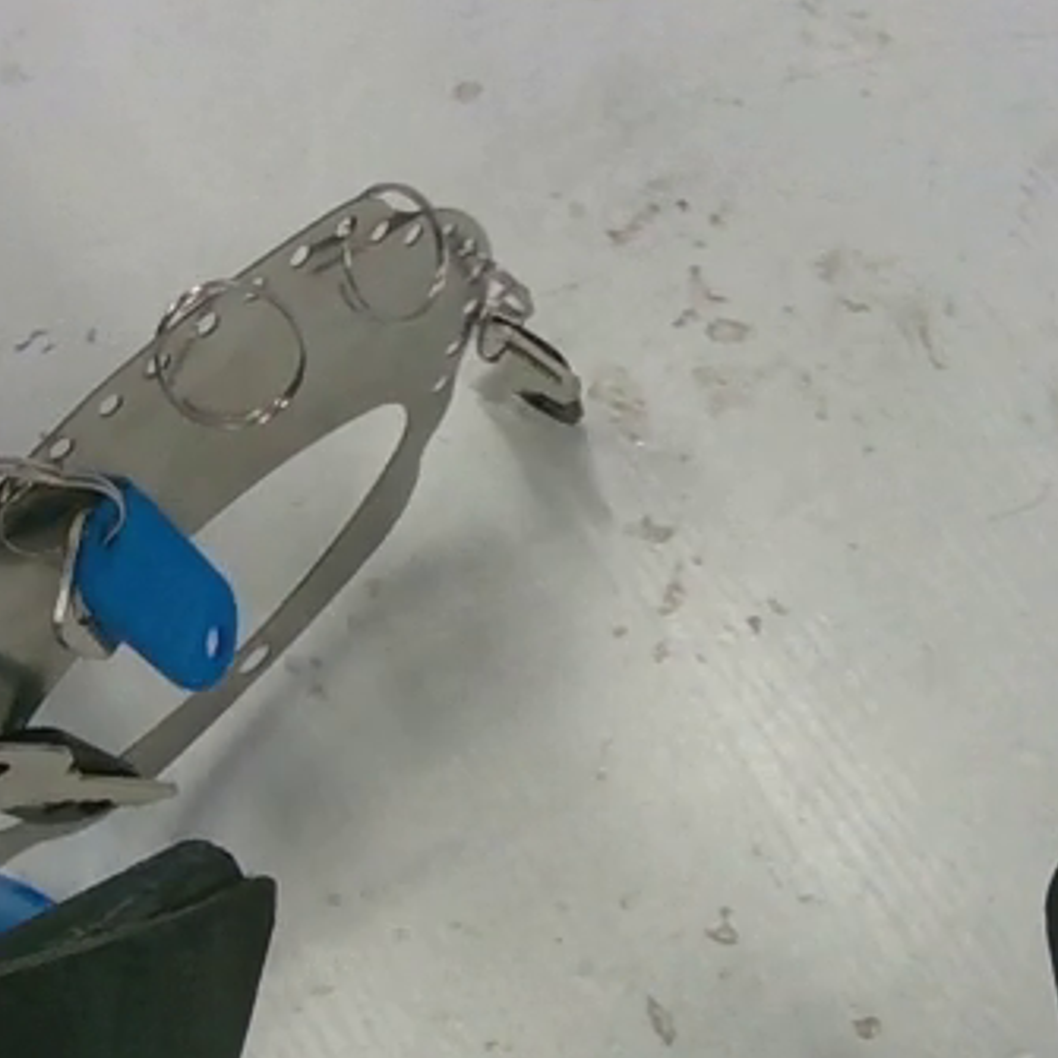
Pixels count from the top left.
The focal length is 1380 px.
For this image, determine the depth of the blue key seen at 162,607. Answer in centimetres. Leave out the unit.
21.6

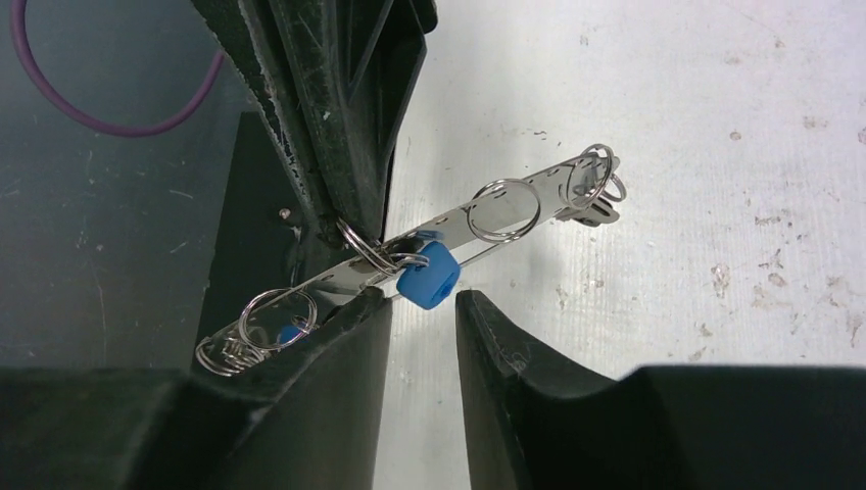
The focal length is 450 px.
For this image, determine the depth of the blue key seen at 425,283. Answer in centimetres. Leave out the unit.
13.6

